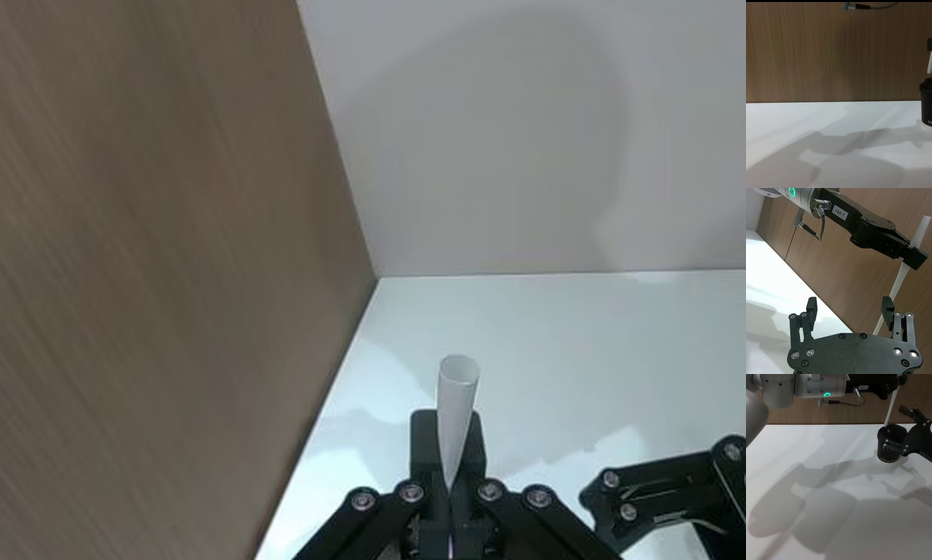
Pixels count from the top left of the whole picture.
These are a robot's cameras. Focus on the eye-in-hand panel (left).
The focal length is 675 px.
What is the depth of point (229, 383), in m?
0.47
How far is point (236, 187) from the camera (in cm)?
47.9
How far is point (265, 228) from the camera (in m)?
0.52
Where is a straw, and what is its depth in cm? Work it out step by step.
Pixel: (461, 397)
Opposite edges: (446, 485), (461, 356)
Apparent size = √((461 − 446)² + (485 − 356)²) = 130 px
Physical size ≈ 3.0 cm
Depth = focal length × physical size / apparent size = 675 × 3.0 / 130 = 15.6 cm
